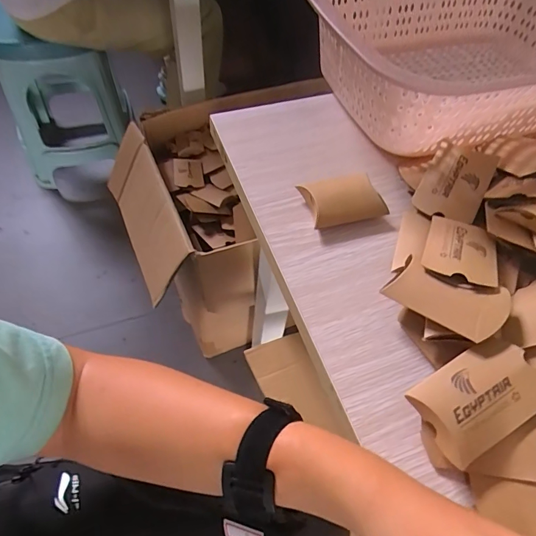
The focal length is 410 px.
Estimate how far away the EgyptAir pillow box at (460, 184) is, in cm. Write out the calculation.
Edge pixels: (460, 147), (430, 216)
Physical size ≈ 7.1 cm
Apparent size = √((460 - 430)² + (216 - 147)²) = 75 px
Distance = focal length × physical size / apparent size = 410 × 7.1 / 75 = 38.8 cm
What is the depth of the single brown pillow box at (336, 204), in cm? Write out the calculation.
Edge pixels: (295, 187), (388, 213)
Physical size ≈ 9.4 cm
Apparent size = √((388 - 295)² + (213 - 187)²) = 97 px
Distance = focal length × physical size / apparent size = 410 × 9.4 / 97 = 39.7 cm
